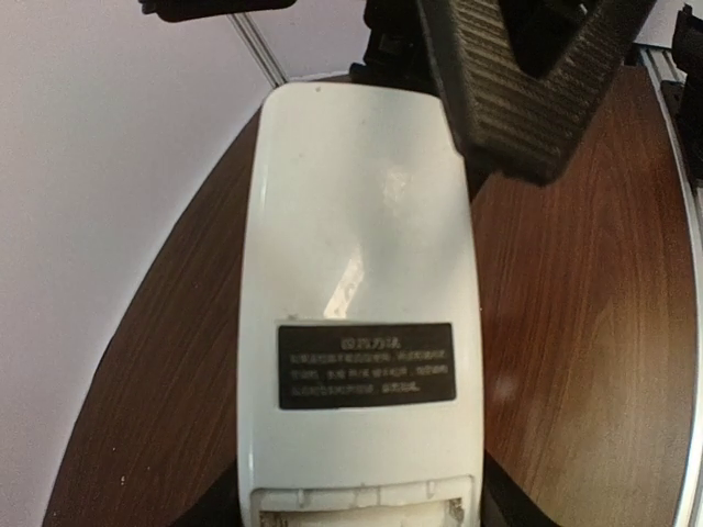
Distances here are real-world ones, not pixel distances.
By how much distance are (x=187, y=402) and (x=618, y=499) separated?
42.0 centimetres

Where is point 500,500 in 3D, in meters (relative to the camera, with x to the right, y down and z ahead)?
(0.029, 0.047, 0.064)

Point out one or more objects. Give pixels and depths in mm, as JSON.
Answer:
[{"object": "remote control", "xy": [361, 275], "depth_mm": 76}]

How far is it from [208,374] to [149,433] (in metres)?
0.11

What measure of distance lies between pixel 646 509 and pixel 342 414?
26.9 cm

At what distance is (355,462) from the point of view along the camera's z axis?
0.221ft

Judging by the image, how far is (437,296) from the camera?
7.8cm

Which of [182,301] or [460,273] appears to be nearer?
[460,273]

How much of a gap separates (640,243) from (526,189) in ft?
0.43

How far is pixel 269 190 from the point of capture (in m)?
0.08

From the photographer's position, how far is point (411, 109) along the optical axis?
89 millimetres

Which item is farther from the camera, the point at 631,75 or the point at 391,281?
the point at 631,75

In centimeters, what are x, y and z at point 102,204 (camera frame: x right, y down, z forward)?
(-40.9, -11.1, 48.1)

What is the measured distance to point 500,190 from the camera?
36.3 cm

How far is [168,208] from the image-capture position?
0.59 m

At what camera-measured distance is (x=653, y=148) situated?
31.2 cm

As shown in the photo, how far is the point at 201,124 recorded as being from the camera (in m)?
0.62

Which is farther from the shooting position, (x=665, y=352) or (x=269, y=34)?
(x=269, y=34)
